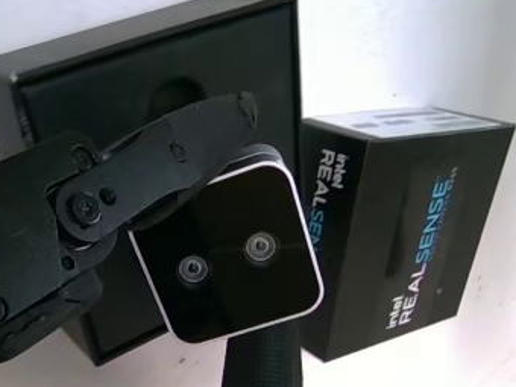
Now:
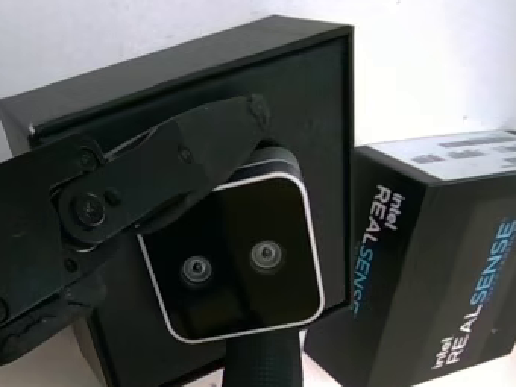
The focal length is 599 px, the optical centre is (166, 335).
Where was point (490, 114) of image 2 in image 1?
[416, 92]
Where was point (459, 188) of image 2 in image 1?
[394, 146]
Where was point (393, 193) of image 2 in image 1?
[337, 154]
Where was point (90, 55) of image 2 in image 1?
[52, 23]
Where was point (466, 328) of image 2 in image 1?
[414, 287]
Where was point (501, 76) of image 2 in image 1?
[422, 57]
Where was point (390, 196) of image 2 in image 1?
[335, 158]
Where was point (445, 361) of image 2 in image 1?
[398, 321]
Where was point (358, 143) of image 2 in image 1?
[306, 113]
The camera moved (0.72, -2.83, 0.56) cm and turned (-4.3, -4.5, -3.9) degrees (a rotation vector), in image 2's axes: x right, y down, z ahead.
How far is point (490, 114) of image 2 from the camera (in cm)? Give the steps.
In image 1: (416, 92)
Lens distortion: small
Without the rotation = (416, 92) rotated by (4.3, 4.5, 3.9) degrees = (502, 48)
Disparity in y = 48 - 114 = -66 px
Pixels from centre = 48 - 335 = -287 px
Depth = (focal length * move down - pixels from centre * move ahead) / disparity = (599 * (-2.83) - (-287) * 0.56) / (-66) = (-1695.17 - (-160.72)) / (-66) = -1534.45 / (-66) = 23.2 cm
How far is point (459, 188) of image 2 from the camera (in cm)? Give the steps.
In image 1: (394, 146)
Lens distortion: small
Without the rotation = (394, 146) rotated by (4.3, 4.5, 3.9) degrees = (472, 106)
Disparity in y = 106 - 188 = -82 px
Pixels from centre = 106 - 335 = -229 px
Depth = (focal length * move down - pixels from centre * move ahead) / disparity = (599 * (-2.83) - (-229) * 0.56) / (-82) = (-1695.17 - (-128.24)) / (-82) = -1566.93 / (-82) = 19.1 cm
